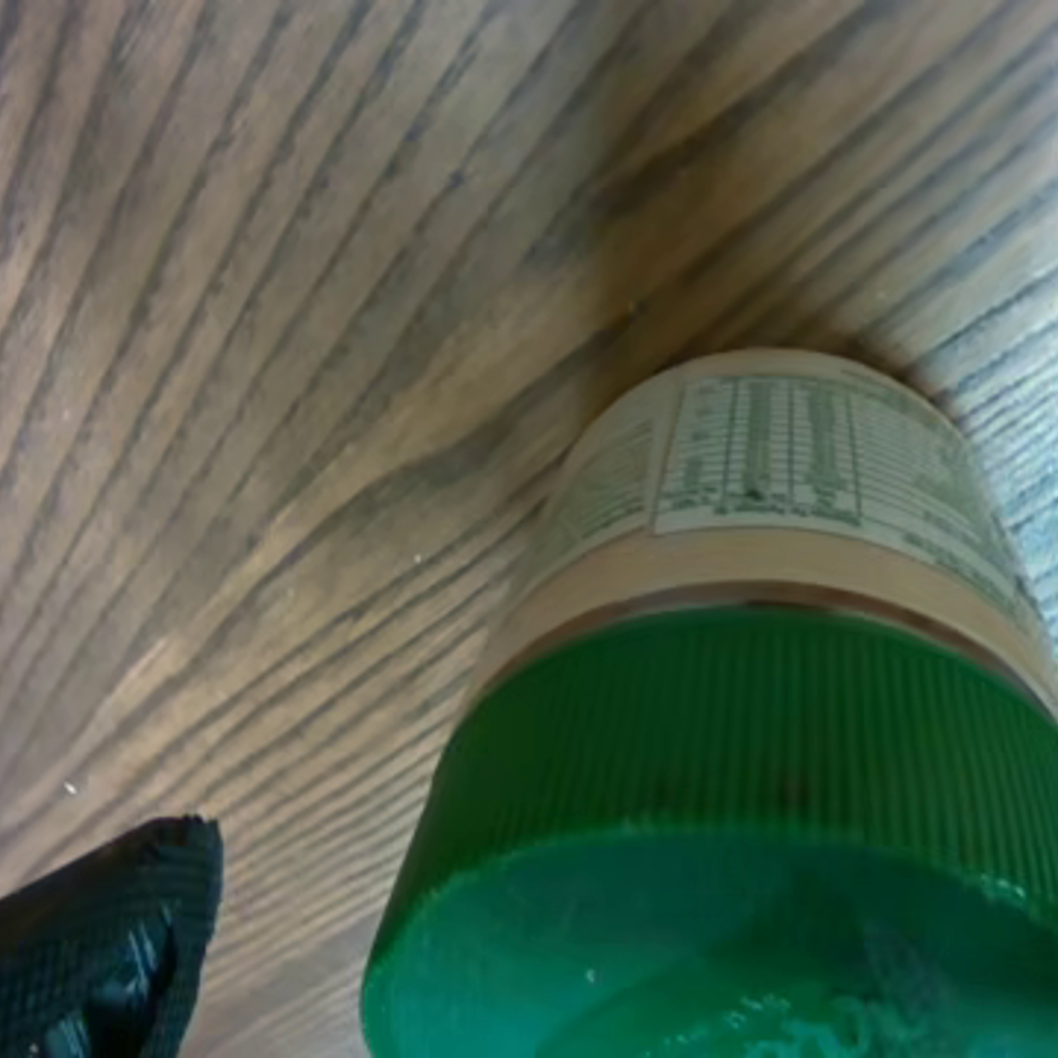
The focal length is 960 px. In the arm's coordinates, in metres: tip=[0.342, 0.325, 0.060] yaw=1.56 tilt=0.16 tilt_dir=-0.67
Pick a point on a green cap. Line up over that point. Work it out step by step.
Green cap: pixel (765, 853)
Where the gripper would land: (710, 529)
Gap right in the picture ≈ 0.010 m
Gap up in the picture ≈ 0.027 m, ignoring height (the point only appears below the landing spot because of the viewpoint)
Picture right, in the arm's axes = (cos(yaw), sin(yaw)) = (cos(1.56), sin(1.56)) = (0.011, 1.000)
Picture up, in the arm's axes = (-sin(yaw), cos(yaw)) = (-1.000, 0.011)
Move = gap right · picture right + gap up · picture up = 0.010 · (0.011, 1.000) + 0.027 · (-1.000, 0.011) = (-0.027, 0.010) m
Goal = tip + move = (0.342, 0.325) + (-0.027, 0.010) = (0.315, 0.335) m
Distance to move = √((-0.027)² + 0.010²) = 0.029 m
Lined up before the move (within 0.02 m)? 0.029 ≥ 0.02, so no
